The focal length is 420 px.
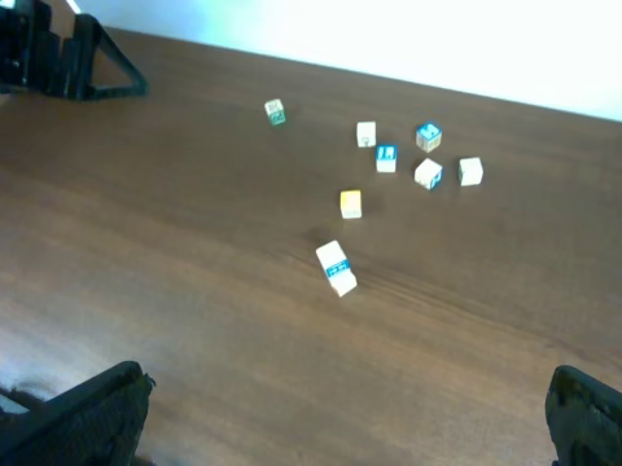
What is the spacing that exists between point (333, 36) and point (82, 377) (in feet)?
2.288

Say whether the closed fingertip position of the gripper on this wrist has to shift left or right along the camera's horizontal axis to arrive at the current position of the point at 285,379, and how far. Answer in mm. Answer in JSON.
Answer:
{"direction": "left", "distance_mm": 39}

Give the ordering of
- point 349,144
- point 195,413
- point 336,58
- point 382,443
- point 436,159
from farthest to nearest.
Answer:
point 336,58, point 349,144, point 436,159, point 195,413, point 382,443

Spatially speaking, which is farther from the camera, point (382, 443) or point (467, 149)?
point (467, 149)

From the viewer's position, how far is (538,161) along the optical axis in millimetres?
654

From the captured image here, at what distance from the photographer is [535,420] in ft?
1.560

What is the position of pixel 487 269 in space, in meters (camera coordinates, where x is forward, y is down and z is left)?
(0.578, 0.052, -0.252)

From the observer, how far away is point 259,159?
75.5 cm

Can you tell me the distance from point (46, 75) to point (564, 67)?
2.254 ft

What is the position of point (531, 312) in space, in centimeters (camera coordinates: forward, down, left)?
(53.7, 10.6, -29.5)

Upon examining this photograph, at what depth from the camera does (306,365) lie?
1.830 ft

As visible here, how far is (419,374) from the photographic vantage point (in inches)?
20.69

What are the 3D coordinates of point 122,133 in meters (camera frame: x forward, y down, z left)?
(0.849, -0.194, 0.366)

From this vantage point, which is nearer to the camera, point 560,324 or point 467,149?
point 560,324

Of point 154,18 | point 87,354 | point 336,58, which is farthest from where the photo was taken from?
point 154,18

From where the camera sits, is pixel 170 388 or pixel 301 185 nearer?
pixel 170 388

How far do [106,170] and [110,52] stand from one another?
19.34 inches

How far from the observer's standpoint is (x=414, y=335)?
1.808 ft

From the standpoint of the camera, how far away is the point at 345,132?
0.755 metres

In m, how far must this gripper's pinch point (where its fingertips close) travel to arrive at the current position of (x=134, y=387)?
0.045

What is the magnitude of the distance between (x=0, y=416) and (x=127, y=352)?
159mm

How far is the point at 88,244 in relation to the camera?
0.723 meters

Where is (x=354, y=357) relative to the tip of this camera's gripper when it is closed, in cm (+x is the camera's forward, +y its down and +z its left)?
(45.6, 13.0, -5.1)

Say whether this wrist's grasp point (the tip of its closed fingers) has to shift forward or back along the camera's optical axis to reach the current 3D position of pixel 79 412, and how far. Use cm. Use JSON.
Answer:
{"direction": "back", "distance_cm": 1.9}

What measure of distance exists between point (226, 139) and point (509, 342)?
0.587 metres

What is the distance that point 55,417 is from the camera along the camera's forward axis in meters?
0.071

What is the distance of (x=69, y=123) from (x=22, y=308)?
40.2 centimetres
